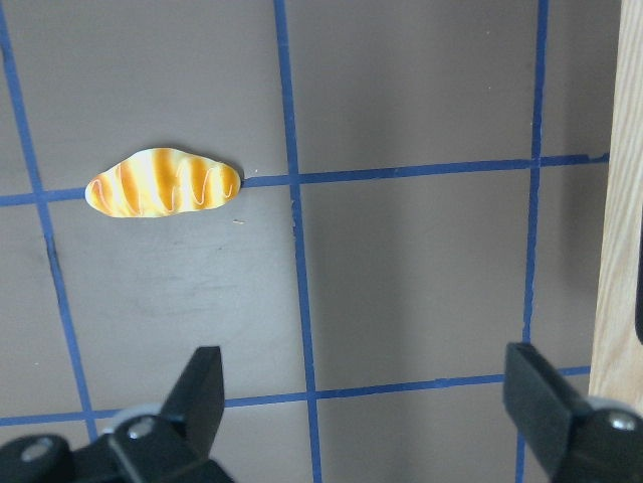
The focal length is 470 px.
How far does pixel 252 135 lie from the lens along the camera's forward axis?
43.6 centimetres

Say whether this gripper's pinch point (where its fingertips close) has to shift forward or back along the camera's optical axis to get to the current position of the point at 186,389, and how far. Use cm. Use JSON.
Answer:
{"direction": "back", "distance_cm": 4.4}

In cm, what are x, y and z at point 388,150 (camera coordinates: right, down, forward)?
(5.6, -8.5, 44.9)

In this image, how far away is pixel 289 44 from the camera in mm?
417

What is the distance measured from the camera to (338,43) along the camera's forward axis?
1.379 ft

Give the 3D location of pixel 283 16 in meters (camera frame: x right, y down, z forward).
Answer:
(-0.040, -0.195, 0.411)

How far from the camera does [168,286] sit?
1.536 feet

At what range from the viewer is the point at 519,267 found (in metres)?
0.49

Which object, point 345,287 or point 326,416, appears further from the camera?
point 326,416

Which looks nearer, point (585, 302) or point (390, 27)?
point (390, 27)

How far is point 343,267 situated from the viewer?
47.6 centimetres

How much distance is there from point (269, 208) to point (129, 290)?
0.16 metres

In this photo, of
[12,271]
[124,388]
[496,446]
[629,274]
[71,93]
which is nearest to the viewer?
[629,274]

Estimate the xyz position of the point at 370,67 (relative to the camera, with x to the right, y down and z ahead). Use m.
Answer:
(0.037, -0.156, 0.428)

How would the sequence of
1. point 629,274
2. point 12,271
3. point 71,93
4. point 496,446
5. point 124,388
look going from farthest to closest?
point 496,446 → point 124,388 → point 12,271 → point 71,93 → point 629,274

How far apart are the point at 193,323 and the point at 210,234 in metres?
0.10

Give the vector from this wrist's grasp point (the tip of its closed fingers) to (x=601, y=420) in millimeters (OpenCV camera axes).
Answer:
(47, 0, -59)

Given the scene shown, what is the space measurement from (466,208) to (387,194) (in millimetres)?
82

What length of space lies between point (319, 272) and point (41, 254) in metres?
0.27

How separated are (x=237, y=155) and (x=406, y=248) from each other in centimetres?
18.9

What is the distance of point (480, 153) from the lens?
1.495ft

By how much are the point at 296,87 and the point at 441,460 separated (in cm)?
44.2

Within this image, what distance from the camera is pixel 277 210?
0.46m

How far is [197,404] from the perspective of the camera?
0.376ft

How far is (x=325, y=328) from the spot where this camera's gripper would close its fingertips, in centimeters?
33.8

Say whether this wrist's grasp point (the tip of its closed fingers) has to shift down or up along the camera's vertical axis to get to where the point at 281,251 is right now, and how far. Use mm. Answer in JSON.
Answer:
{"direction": "up", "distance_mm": 28}

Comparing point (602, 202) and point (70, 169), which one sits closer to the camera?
point (70, 169)
